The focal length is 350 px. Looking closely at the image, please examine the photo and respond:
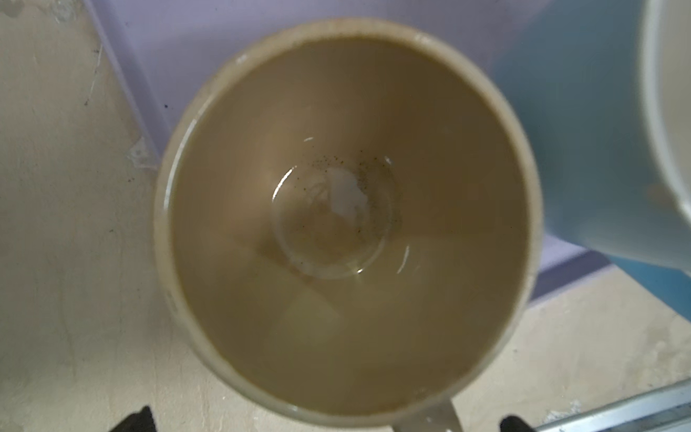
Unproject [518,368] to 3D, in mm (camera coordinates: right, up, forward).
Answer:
(86, -72, 178)

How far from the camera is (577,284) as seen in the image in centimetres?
16.7

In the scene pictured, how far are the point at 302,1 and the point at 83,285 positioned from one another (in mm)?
158

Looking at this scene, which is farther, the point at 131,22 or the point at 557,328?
the point at 557,328

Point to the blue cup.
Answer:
[577,150]

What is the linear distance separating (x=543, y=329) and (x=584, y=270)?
33mm

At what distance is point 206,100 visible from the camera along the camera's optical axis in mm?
72

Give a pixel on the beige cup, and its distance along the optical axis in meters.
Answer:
[347, 226], 0.148 meters

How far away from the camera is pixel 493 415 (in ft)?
0.59

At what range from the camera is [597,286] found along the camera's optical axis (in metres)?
0.18

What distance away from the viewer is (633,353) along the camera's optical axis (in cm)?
18.2

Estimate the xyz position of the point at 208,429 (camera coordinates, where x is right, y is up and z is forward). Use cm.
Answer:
(-6.8, -9.9, 16.6)

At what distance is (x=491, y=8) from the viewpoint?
0.17 metres

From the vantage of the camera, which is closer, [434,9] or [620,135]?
[620,135]

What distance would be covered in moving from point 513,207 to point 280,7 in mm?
131

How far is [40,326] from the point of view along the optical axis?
157mm

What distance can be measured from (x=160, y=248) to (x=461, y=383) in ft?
0.24

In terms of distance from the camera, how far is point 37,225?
155 mm

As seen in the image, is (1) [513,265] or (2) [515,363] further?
(2) [515,363]
